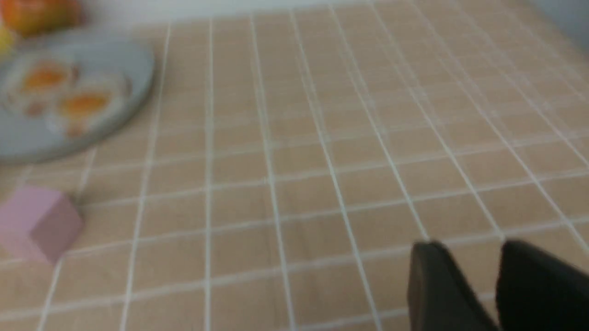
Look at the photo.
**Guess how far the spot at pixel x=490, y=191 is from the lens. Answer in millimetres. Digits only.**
299

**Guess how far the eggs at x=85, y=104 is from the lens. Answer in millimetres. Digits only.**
388

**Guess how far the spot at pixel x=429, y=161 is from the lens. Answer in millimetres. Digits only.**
325

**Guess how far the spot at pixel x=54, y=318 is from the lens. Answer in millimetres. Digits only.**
246

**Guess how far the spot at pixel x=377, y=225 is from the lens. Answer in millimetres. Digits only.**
283

